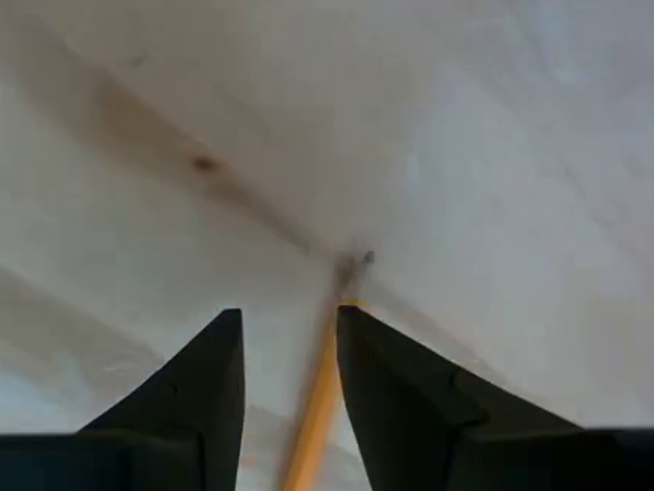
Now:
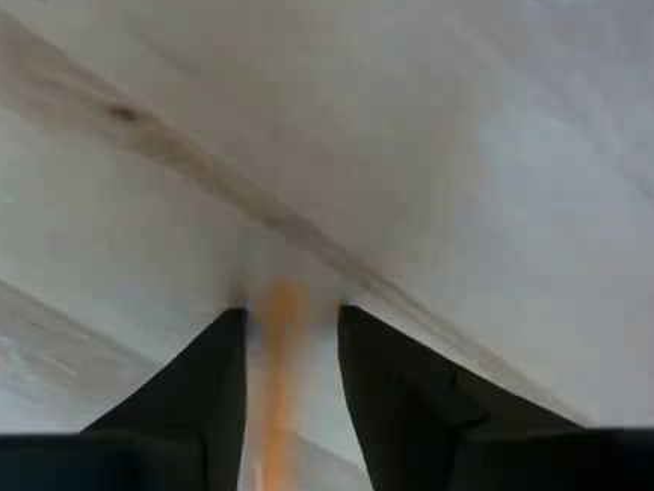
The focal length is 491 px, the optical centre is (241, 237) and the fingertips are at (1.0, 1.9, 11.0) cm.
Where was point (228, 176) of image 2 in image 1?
[285, 216]
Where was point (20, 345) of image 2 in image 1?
[78, 359]
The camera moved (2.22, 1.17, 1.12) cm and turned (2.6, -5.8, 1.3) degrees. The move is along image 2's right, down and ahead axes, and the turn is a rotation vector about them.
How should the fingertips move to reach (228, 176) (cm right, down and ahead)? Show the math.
Match in image 1: (285, 216)
Lens distortion: small
With the camera's turn undone = (285, 216) rotated by (-2.6, 5.8, -1.3) degrees = (335, 237)
Shift in x = 335 - 228 = 107 px
Pixels from centre = 335 - 241 = 94 px
Depth = (focal length * move right - pixels from centre * move ahead) / shift = (491 * 2.22 - 94 * 1.12) / 107 = (1090.02 - 105.28) / 107 = 984.74 / 107 = 9.2 cm
Right of the camera = (x - centre x) * depth / focal length = (228 - 241) * 9.2 / 491 = -0.2 cm
Down from the camera = (y - centre y) * depth / focal length = (176 - 237) * 9.2 / 491 = -1.1 cm
Offset = (right, down, depth) - fingertips = (-0.2, -1.1, 9.2) - (1.0, 1.9, 11.0) = (-1.2, -3.0, -1.8) cm
Between the fingers? no
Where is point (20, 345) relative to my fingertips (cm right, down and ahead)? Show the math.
Match in image 1: (78, 359)
Lens distortion: small
With the camera's turn undone = (78, 359) rotated by (-2.6, 5.8, -1.3) degrees = (133, 382)
Shift in x = 133 - 20 = 113 px
Pixels from centre = 133 - 241 = -108 px
Depth = (focal length * move right - pixels from centre * move ahead) / shift = (491 * 2.22 - (-108) * 1.12) / 113 = (1090.02 - (-120.96)) / 113 = 1210.98 / 113 = 10.7 cm
Right of the camera = (x - centre x) * depth / focal length = (20 - 241) * 10.7 / 491 = -4.8 cm
Down from the camera = (y - centre y) * depth / focal length = (345 - 237) * 10.7 / 491 = 2.4 cm
Offset = (right, down, depth) - fingertips = (-4.8, 2.4, 10.7) - (1.0, 1.9, 11.0) = (-5.8, 0.5, -0.3) cm
Between the fingers? no
